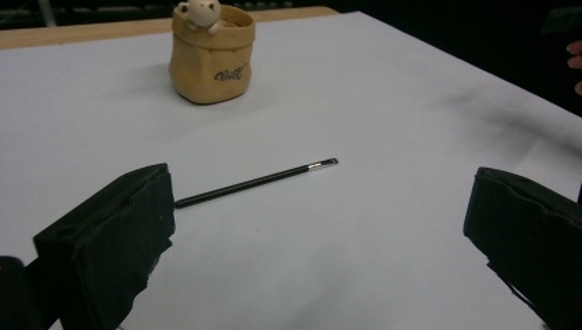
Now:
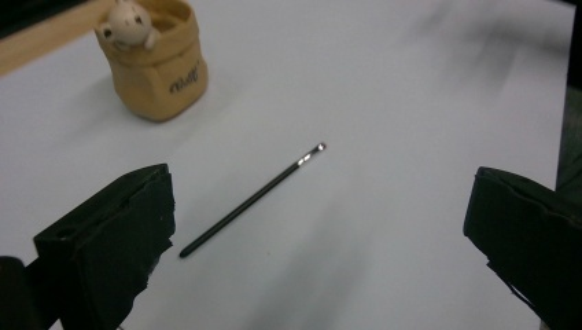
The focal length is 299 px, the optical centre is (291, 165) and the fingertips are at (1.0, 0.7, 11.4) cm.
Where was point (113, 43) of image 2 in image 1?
[184, 21]
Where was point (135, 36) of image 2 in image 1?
[204, 19]
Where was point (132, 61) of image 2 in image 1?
[194, 40]
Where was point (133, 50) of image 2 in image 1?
[199, 30]
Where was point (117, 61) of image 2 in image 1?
[181, 38]
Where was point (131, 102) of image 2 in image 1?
[177, 78]
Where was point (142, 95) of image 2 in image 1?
[189, 73]
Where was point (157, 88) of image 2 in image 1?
[205, 70]
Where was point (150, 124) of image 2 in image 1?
[187, 103]
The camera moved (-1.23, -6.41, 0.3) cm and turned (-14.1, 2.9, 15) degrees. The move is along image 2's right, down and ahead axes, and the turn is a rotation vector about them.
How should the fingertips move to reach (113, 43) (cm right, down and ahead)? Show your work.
In image 1: (184, 21)
Lens distortion: small
With the camera's turn undone = (184, 21) rotated by (14.1, -2.9, -15) degrees = (97, -45)
Disparity in y = -45 - 43 = -88 px
Pixels from centre = -45 - 165 = -210 px
Depth = (focal length * move down - pixels from centre * move ahead) / disparity = (299 * (-6.41) - (-210) * 0.3) / (-88) = (-1916.59 - (-63)) / (-88) = -1853.59 / (-88) = 21.1 cm
Right of the camera: about -12.7 cm
Down from the camera: about -8.7 cm
From the fingertips = (right, down, depth) - fingertips = (-12.7, -8.7, 21.1) - (1.0, 0.7, 11.4) = (-13.7, -9.4, 9.7) cm
Is that point where the fingertips would close? no
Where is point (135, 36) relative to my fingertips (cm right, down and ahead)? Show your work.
In image 1: (204, 19)
Lens distortion: small
With the camera's turn undone = (204, 19) rotated by (14.1, -2.9, -15) degrees = (119, -53)
Disparity in y = -53 - 36 = -89 px
Pixels from centre = -53 - 165 = -218 px
Depth = (focal length * move down - pixels from centre * move ahead) / disparity = (299 * (-6.41) - (-218) * 0.3) / (-89) = (-1916.59 - (-65.4)) / (-89) = -1851.19 / (-89) = 20.8 cm
Right of the camera: about -11.0 cm
Down from the camera: about -9.1 cm
From the fingertips = (right, down, depth) - fingertips = (-11.0, -9.1, 20.8) - (1.0, 0.7, 11.4) = (-12.0, -9.8, 9.4) cm
Is that point where the fingertips would close? no
